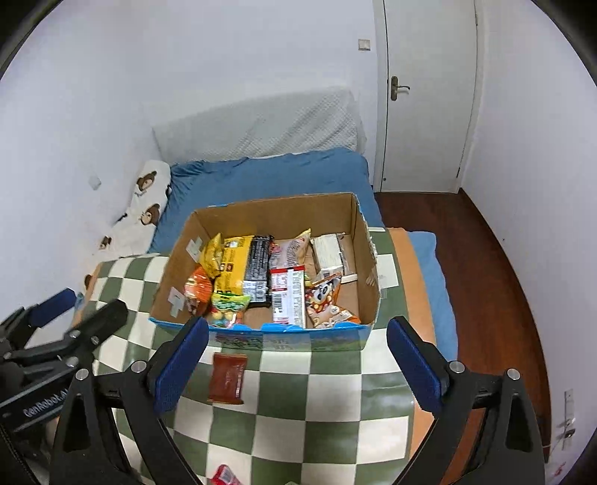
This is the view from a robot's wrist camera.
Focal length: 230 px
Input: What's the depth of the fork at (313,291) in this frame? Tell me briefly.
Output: I can't spot any fork.
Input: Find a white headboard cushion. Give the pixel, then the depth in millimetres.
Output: (261,127), 1447 millimetres
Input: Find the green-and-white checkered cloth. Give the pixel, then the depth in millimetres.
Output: (336,392), 299 millimetres
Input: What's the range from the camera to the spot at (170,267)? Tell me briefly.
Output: Around 378 millimetres.
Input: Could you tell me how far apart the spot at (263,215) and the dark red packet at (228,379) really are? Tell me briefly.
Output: Straight line: 317 millimetres.
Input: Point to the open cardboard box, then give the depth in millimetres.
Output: (364,239), 356 millimetres
